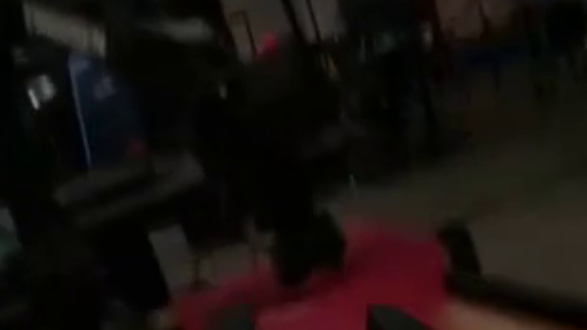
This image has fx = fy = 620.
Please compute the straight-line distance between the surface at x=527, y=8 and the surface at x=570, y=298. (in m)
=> Approx. 4.754 meters
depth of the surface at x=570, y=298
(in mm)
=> Approx. 546 millimeters
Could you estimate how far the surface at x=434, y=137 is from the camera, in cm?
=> Approx. 501.7 centimeters
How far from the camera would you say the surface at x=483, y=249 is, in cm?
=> Approx. 297.8 centimeters
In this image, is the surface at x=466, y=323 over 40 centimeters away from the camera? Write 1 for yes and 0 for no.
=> 1
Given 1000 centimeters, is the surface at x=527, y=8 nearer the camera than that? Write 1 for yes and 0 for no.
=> 1
